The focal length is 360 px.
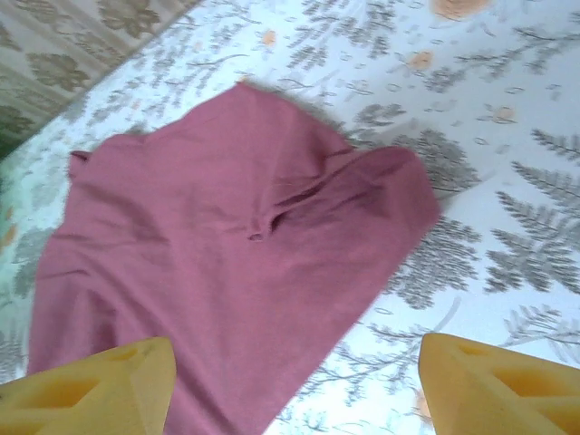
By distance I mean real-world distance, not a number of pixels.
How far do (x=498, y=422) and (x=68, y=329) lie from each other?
1.201 feet

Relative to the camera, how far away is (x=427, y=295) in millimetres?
195

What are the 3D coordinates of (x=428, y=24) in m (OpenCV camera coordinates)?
(0.091, -0.129, 0.235)

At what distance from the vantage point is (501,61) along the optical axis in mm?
205

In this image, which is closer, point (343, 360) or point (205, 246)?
point (343, 360)

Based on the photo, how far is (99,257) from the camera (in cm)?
31.7

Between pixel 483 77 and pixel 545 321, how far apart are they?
0.456ft

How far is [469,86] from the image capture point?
211 millimetres

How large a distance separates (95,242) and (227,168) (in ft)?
0.47

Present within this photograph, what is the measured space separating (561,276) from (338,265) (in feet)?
0.38

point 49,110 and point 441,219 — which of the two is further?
point 49,110

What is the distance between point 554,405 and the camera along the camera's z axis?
5.9cm

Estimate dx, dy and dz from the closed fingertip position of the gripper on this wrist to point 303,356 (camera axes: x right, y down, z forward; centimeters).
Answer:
(0.5, 5.2, 12.8)

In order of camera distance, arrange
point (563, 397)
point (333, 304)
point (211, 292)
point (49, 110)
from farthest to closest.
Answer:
point (49, 110)
point (211, 292)
point (333, 304)
point (563, 397)

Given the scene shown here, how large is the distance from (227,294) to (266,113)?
0.478ft

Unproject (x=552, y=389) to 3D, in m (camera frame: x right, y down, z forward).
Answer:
(0.050, 0.033, 0.067)

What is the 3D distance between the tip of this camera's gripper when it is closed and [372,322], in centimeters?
12.5

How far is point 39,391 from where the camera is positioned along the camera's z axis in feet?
0.22

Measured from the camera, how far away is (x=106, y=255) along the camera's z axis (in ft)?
1.03

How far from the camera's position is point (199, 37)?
362mm

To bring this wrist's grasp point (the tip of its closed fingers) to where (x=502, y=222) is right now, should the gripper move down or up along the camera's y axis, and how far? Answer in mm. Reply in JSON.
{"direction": "up", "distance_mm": 33}

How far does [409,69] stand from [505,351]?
0.670ft

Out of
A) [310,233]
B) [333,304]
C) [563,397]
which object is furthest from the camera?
[310,233]

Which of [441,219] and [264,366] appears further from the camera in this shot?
[264,366]

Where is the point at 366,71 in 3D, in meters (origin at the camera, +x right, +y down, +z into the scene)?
(0.052, -0.104, 0.250)

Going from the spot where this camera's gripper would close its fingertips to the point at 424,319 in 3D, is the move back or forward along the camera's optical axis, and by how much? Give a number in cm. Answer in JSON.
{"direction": "forward", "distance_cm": 9.9}

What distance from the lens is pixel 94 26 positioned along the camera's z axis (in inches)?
16.56
